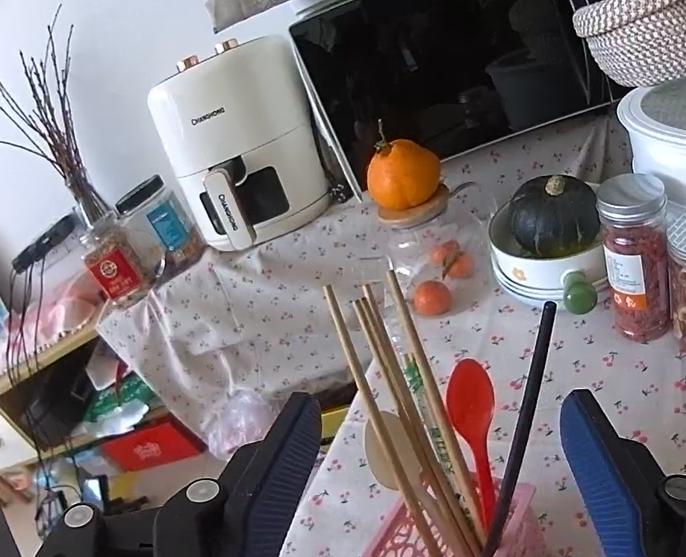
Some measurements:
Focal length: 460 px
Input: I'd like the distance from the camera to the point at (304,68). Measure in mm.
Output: 513 mm
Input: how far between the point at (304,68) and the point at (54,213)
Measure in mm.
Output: 816 mm
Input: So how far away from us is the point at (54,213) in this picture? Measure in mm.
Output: 970 mm
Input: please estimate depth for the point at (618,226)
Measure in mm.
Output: 302 mm
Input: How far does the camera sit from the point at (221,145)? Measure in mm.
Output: 615 mm
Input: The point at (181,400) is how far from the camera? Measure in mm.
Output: 830 mm
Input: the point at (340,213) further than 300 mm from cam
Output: Yes
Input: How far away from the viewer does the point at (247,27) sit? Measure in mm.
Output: 764 mm
